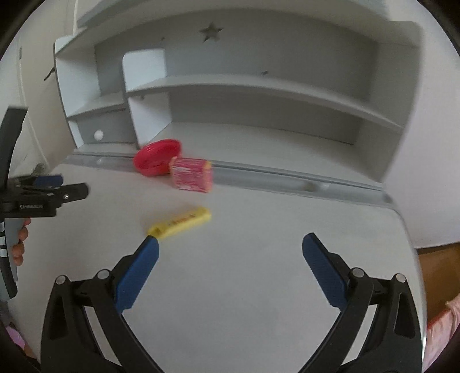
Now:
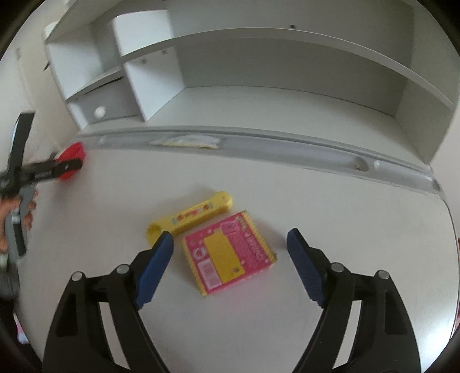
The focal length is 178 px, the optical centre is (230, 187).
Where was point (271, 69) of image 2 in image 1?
[246, 109]
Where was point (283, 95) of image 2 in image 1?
[254, 133]
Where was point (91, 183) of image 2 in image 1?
[93, 196]
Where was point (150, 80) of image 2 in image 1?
[145, 114]
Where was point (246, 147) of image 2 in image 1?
[219, 175]
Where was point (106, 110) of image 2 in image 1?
[104, 133]
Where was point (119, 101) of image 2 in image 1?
[116, 128]
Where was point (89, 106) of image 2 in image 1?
[89, 128]
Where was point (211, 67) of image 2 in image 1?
[195, 106]
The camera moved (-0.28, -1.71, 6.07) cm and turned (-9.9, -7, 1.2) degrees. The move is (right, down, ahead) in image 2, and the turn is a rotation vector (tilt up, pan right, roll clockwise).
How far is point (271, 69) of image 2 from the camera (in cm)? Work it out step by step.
Match in image 1: (246, 109)
Lens distortion: too large to triangulate
Estimated depth: about 28.1 cm
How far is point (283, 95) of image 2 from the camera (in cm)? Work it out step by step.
Match in image 1: (254, 133)
Lens distortion: too large to triangulate
Estimated depth: about 28.5 cm
